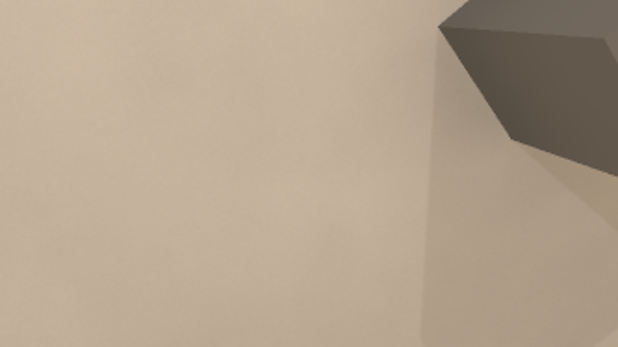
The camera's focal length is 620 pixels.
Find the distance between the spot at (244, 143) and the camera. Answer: 146 mm from the camera.
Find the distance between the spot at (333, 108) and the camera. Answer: 150 mm from the camera.
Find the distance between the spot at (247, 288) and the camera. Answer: 156 mm from the camera.
